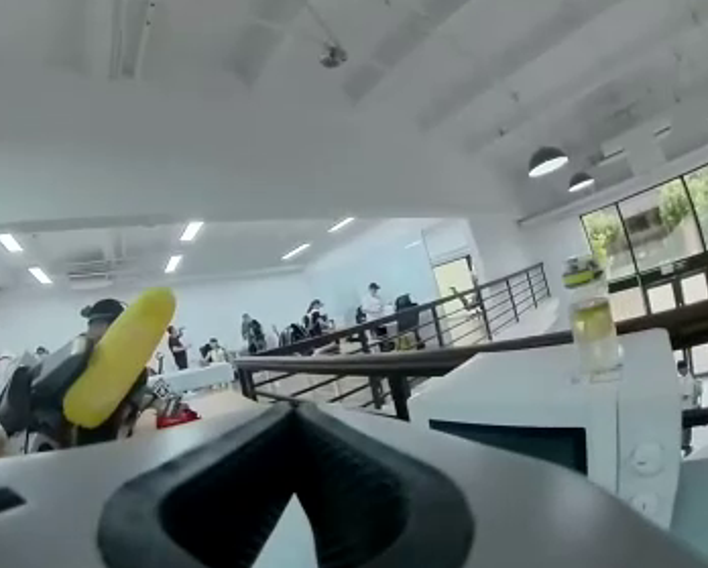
Give me the depth of the spot at pixel (112, 204). A rough figure will do.
The distance from the camera to the spot at pixel (112, 204) is 1.7 m.
The spot at pixel (430, 35) is how far from the camera? A rough figure will do.
The image puts the spot at pixel (430, 35) at a depth of 2.6 m.
Estimate the distance from the camera to the spot at pixel (489, 64). A rough figure will do.
The z-distance from the camera to the spot at pixel (489, 64) is 3.3 m.
